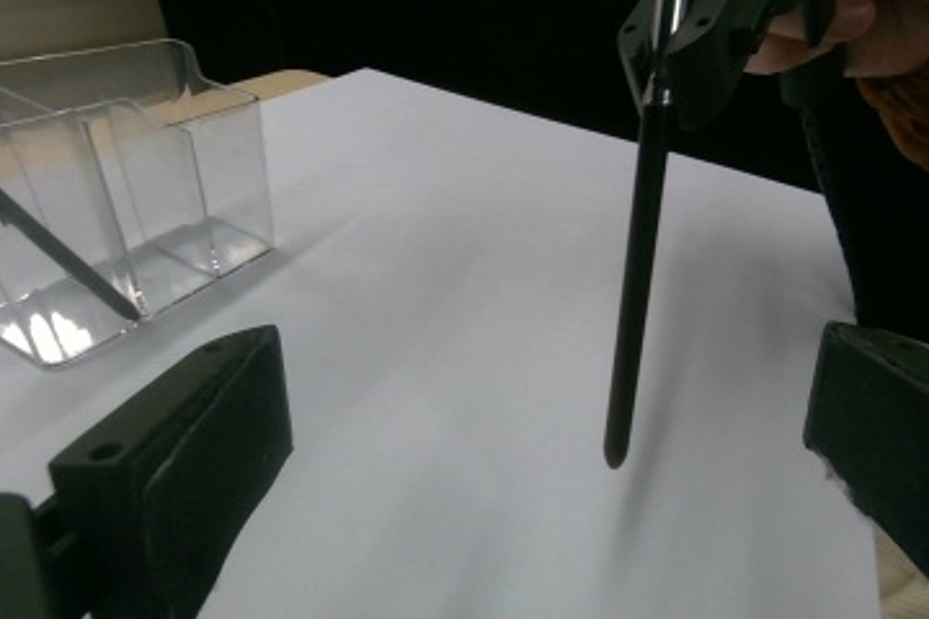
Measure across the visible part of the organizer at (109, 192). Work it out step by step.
Real size ≈ 12.5 cm
Edges: (82, 51), (121, 335)
Size in pixels = sqrt((121 - 82)^2 + (335 - 51)^2) = 287 px
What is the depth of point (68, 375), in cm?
22.8
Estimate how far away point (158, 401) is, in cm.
6.4
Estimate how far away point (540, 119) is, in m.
0.549
